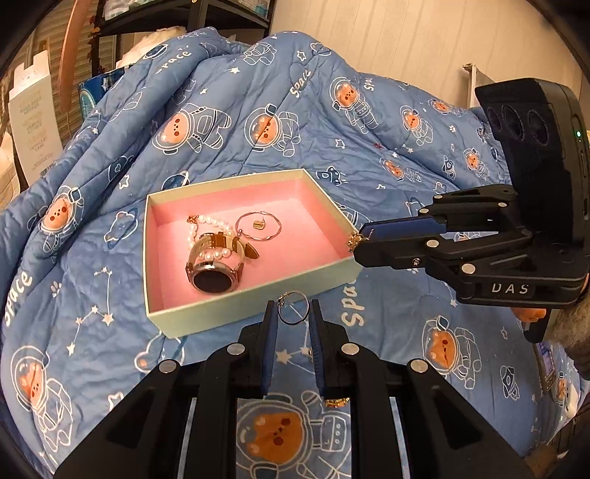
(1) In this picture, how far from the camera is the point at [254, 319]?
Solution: About 19.2 centimetres.
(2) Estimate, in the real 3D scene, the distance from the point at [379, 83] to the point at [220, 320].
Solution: About 60.0 centimetres.
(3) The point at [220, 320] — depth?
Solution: About 17.4 centimetres.
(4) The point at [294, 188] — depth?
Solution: About 30.3 centimetres.
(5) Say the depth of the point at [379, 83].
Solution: About 42.4 centimetres.
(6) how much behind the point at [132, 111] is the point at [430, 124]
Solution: About 22.7 centimetres.
